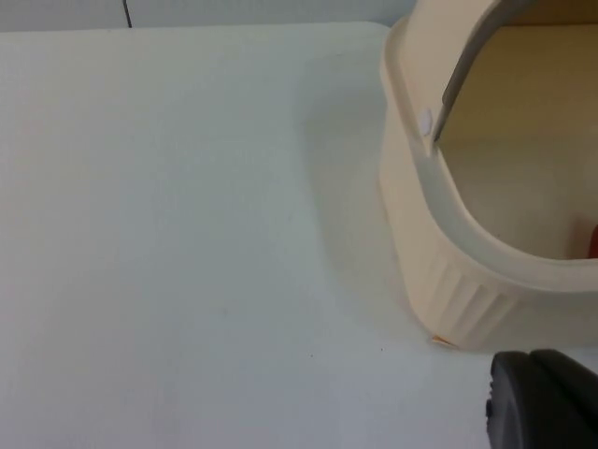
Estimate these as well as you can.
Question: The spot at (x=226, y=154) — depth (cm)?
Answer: 53.6

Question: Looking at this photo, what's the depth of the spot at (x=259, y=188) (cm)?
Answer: 51.6

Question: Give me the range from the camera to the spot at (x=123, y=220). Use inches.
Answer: 19.3

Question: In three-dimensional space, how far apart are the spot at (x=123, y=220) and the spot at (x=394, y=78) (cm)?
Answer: 25.2

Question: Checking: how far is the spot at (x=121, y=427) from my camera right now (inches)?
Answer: 15.5

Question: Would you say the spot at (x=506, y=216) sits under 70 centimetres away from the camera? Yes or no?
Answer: Yes.

